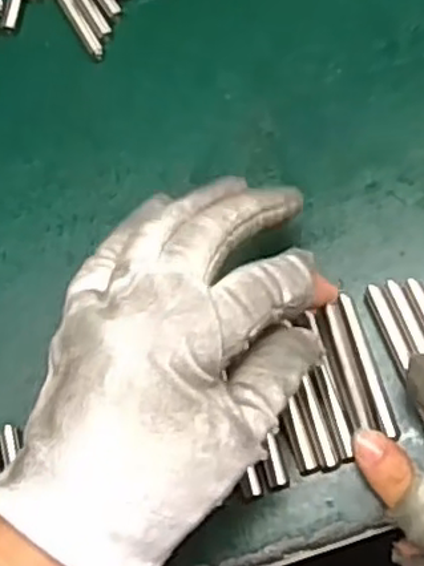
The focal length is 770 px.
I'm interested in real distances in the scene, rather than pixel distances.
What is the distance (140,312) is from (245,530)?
0.326 ft

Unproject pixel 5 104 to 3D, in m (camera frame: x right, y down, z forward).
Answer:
(-0.098, -0.086, 0.374)

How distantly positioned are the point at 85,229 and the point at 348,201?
0.382 feet

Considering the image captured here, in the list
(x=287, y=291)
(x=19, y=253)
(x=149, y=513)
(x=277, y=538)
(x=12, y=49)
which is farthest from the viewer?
(x=12, y=49)

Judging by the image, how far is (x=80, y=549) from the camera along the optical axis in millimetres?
229

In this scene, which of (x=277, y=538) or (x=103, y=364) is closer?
(x=103, y=364)

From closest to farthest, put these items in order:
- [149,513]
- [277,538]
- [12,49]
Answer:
[149,513] → [277,538] → [12,49]

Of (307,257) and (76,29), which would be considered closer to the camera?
(307,257)

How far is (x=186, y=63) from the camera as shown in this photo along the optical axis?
367mm

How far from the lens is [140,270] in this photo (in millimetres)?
271

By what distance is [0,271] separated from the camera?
34.8 centimetres

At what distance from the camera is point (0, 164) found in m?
0.364

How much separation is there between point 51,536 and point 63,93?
0.213m

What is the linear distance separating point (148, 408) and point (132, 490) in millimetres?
23

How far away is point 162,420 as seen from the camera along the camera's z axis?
0.235 meters

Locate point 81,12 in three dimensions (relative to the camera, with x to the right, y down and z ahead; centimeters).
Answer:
(-6.5, -13.5, 37.9)

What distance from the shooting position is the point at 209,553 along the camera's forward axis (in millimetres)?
298

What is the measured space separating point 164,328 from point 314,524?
0.105 meters

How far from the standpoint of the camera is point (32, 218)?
1.157 ft

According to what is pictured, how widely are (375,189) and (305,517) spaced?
13.6 cm

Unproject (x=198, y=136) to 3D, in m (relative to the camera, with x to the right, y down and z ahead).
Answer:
(-0.006, -0.068, 0.352)

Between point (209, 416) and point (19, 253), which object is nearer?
point (209, 416)

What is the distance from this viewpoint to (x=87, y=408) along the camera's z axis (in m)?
0.244
